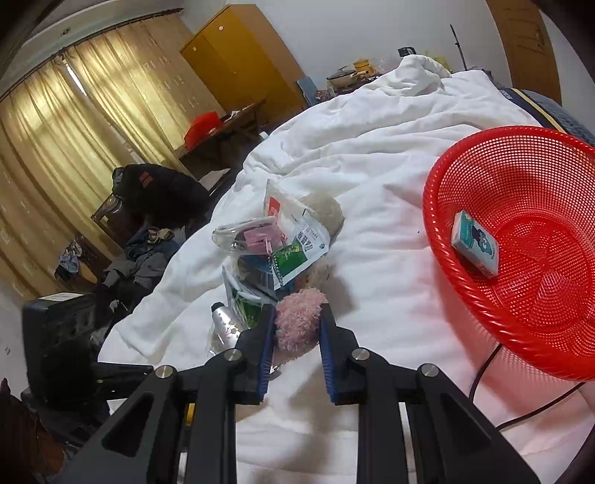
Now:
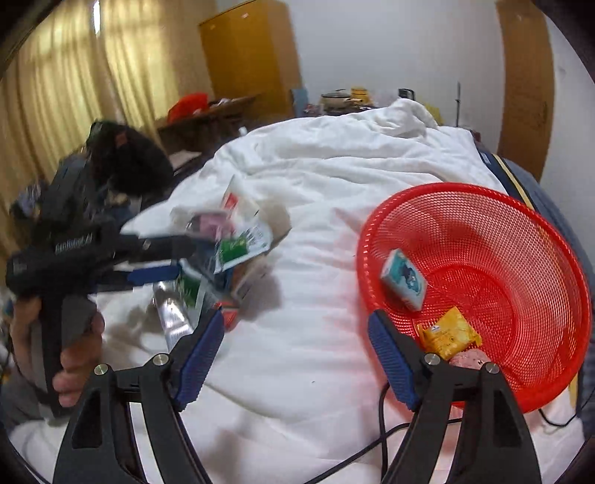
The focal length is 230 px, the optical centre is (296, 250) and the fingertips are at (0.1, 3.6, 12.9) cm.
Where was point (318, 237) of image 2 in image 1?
[376, 221]
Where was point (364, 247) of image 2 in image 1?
[431, 217]
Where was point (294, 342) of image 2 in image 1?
[383, 344]
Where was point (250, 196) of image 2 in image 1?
[291, 195]
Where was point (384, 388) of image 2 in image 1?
[479, 371]
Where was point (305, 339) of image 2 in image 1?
[391, 338]
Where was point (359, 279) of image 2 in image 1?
[435, 254]
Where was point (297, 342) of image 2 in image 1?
[386, 343]
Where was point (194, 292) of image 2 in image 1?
[257, 315]
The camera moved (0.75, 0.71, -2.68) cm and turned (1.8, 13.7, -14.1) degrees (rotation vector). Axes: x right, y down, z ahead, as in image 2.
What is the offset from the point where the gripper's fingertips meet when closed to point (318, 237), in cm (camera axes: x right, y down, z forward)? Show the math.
Same point in image 1: (376, 221)
Lens distortion: small
With the camera's turn undone = (376, 221) rotated by (-1.8, -13.7, 14.1) degrees = (322, 242)
Parallax in y = 242 − 237 = 5 px, too small to triangulate
Depth by eye ≈ 30.9 cm
Right of the camera = (x − centre x) × depth ÷ focal length = (318 − 296) × 30.9 ÷ 230 = 3.0 cm
Down from the camera = (y − centre y) × depth ÷ focal length = (237 − 250) × 30.9 ÷ 230 = -1.7 cm
From the fingertips = (right, down, depth) − fingertips = (3.0, -1.7, 30.9) − (0.1, 3.6, 12.9) = (2.9, -5.3, 18.0) cm
If I closed now, would that point be between the fingertips? no
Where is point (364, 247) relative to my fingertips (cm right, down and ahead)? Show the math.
Same point in image 1: (431, 217)
Lens distortion: too large to triangulate
Depth by eye ≈ 23.7 cm
Right of the camera ≈ 7.2 cm
Down from the camera ≈ -0.3 cm
From the fingertips = (right, down, depth) − fingertips = (7.2, -0.3, 23.7) − (0.1, 3.6, 12.9) = (7.1, -3.9, 10.8) cm
If I closed now, would that point be between the fingertips? no
